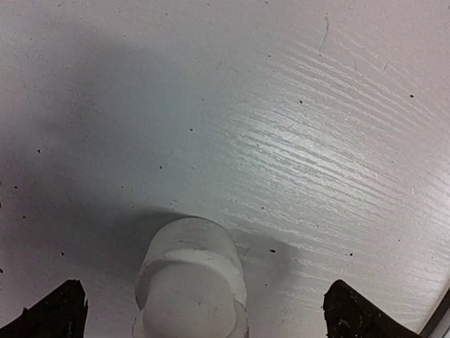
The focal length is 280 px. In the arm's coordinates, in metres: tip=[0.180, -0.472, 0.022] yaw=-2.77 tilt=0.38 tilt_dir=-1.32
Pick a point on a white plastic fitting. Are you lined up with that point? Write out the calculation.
White plastic fitting: pixel (189, 288)
Where the gripper would land: (208, 298)
Error right in the picture ≈ -0.006 m
Error up in the picture ≈ 0.016 m
Picture right, in the arm's axes = (cos(yaw), sin(yaw)) = (cos(-2.77), sin(-2.77)) = (-0.932, -0.363)
Picture up, in the arm's axes = (-sin(yaw), cos(yaw)) = (0.363, -0.932)
Move = error right × picture right + error up × picture up = -0.006 × (-0.932, -0.363) + 0.016 × (0.363, -0.932) = (0.011, -0.013) m
New position = tip + move = (0.180, -0.472) + (0.011, -0.013) = (0.191, -0.485) m
Length of the move = √(0.011² + (-0.013)²) = 0.017 m
Lined up (within 0.02 m)? 0.017 < 0.02, so yes
